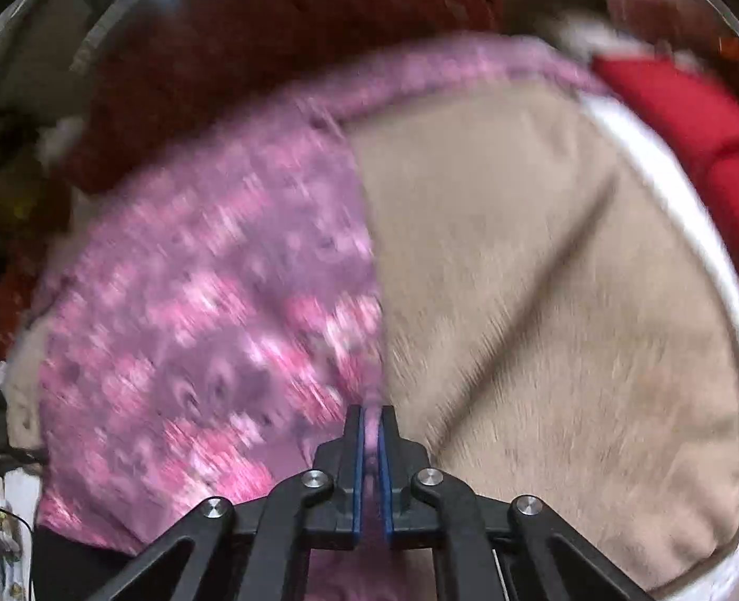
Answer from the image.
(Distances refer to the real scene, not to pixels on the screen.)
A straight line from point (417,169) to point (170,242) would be 21.0 centimeters long.
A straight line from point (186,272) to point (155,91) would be 53.9 centimeters long.
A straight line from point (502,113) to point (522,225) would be 11.7 centimeters long.
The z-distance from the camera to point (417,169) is 19.1 centimeters.
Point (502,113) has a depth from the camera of 20.1 centimeters.
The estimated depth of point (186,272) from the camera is 20.7 centimeters.
